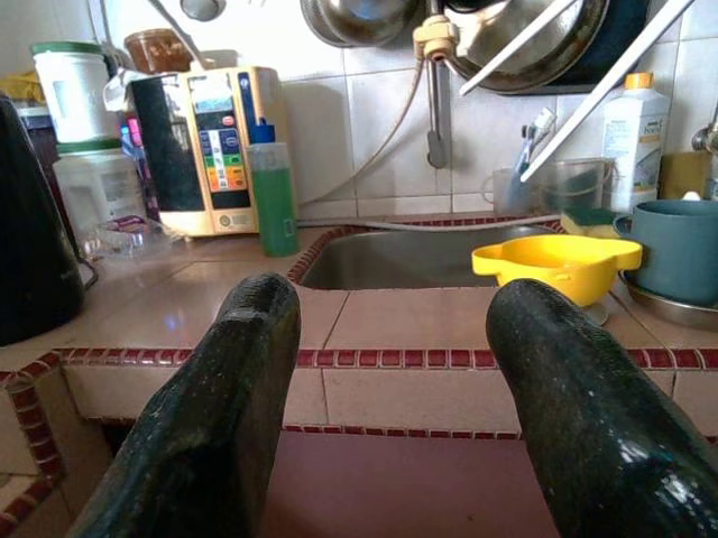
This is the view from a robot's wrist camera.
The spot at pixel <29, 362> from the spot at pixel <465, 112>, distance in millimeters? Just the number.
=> 752
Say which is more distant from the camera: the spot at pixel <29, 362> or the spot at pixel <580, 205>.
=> spot at pixel <580, 205>
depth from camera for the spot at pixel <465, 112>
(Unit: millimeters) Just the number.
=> 836
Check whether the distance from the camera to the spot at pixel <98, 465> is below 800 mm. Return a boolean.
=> true
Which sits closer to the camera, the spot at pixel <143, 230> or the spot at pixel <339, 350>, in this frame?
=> spot at pixel <339, 350>
